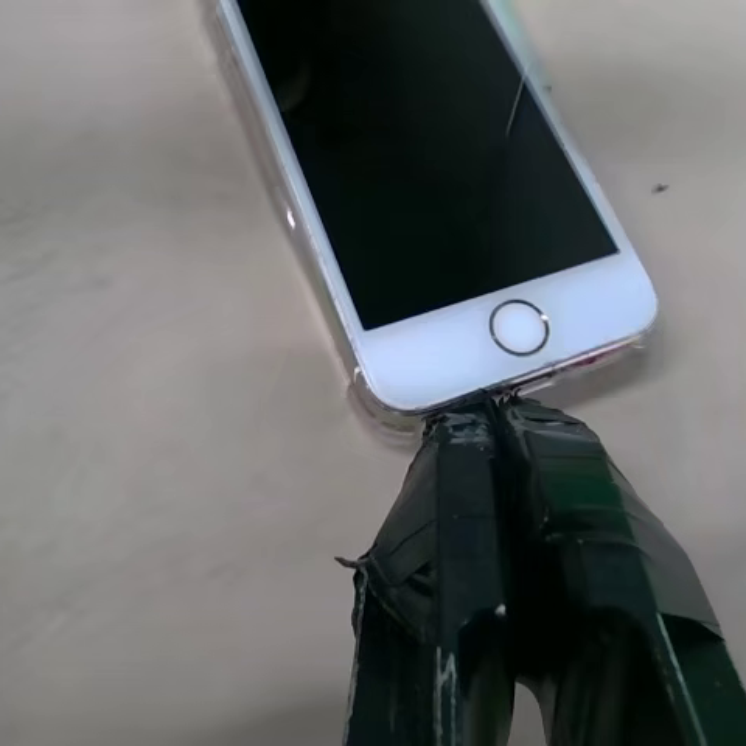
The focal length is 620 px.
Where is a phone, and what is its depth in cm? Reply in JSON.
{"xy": [493, 264], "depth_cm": 11.0}
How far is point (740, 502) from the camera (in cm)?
11.5
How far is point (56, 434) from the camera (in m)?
0.100
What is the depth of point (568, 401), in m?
0.114
